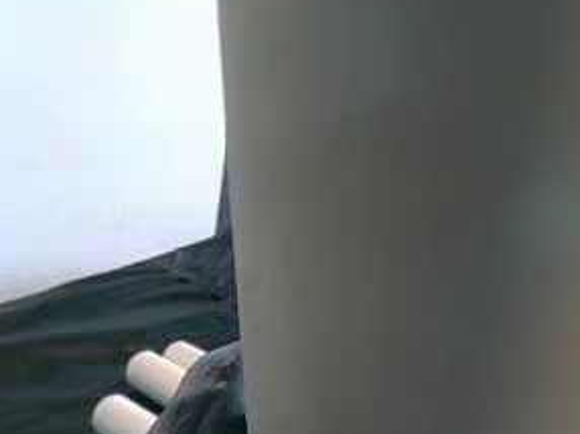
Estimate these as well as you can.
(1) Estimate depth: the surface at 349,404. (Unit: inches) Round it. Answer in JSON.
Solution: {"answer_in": 2}
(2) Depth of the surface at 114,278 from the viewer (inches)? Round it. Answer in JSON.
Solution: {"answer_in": 29}
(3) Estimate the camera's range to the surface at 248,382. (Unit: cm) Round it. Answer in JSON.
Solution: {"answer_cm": 6}
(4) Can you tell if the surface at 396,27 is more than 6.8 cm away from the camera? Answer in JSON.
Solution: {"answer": false}
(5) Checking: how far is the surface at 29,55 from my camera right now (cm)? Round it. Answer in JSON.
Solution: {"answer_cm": 70}
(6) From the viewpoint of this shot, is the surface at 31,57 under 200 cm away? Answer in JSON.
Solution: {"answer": true}
